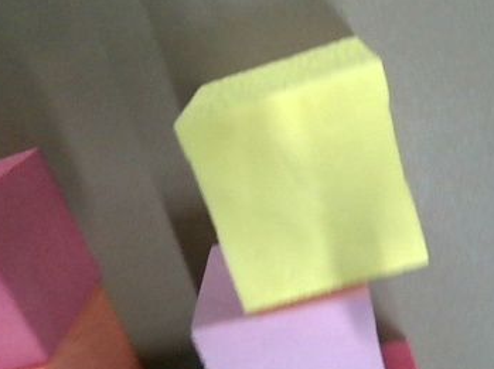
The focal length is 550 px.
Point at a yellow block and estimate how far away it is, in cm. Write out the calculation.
Pixel: (289, 143)
Edges: (207, 201), (397, 148)
Apparent size = √((397 − 207)² + (201 − 148)²) = 197 px
Actual size ≈ 5.4 cm
Distance from the camera = focal length × actual size / apparent size = 550 × 5.4 / 197 = 15.1 cm
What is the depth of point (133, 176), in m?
0.215
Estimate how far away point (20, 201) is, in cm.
19.0
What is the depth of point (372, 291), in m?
0.241
